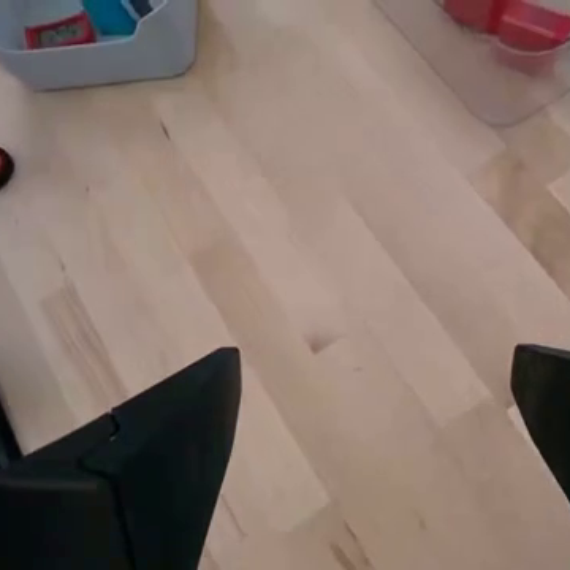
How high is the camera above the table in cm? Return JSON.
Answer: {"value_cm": 40.0}
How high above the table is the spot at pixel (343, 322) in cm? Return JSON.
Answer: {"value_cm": 0.0}
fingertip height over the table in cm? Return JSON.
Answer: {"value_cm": 29.0}
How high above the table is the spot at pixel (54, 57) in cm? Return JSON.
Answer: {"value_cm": 4.9}
